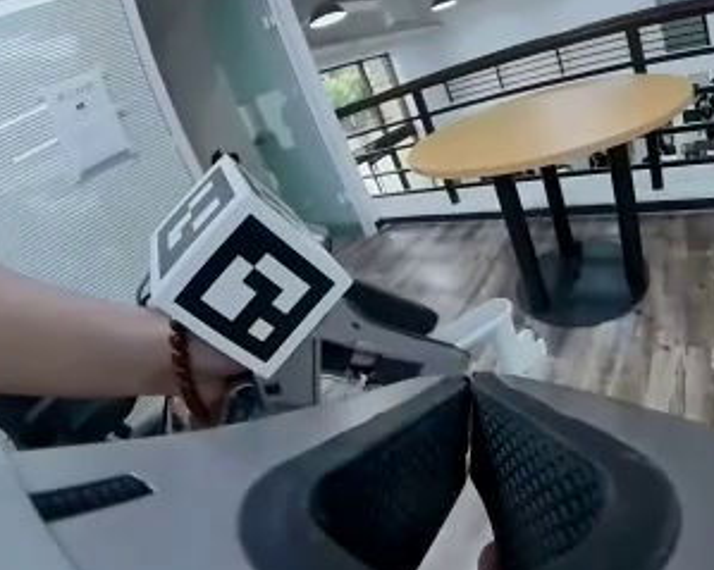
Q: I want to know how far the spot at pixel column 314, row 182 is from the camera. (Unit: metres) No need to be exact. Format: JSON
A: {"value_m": 2.9}
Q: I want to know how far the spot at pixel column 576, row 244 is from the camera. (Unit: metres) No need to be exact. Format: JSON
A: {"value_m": 1.5}
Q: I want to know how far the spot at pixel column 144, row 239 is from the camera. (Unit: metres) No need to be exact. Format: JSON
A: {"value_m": 1.9}
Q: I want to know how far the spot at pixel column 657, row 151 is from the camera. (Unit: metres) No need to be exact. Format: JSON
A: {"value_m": 1.3}
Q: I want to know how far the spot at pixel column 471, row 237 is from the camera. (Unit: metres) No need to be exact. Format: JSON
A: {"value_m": 2.1}
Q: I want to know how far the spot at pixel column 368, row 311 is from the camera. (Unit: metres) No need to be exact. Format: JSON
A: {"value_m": 0.3}
